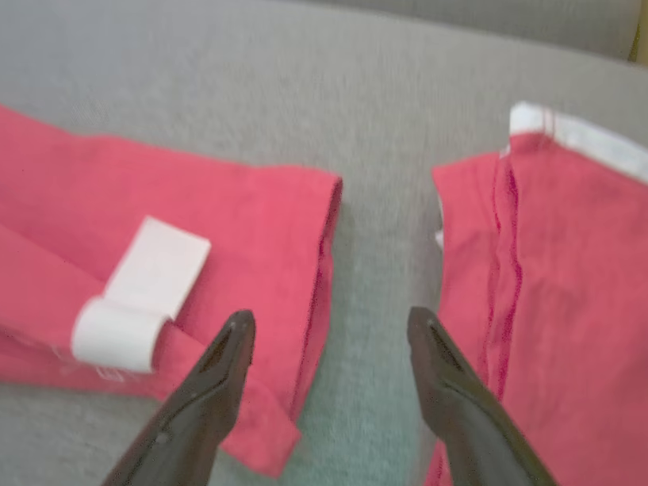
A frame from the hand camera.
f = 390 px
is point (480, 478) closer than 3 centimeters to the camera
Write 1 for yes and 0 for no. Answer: 0
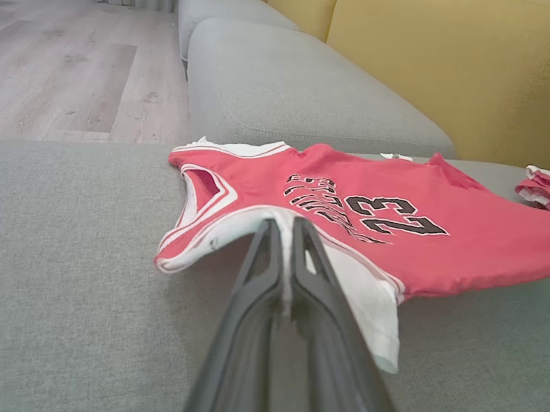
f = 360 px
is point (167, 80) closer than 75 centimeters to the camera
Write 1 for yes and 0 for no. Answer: 0
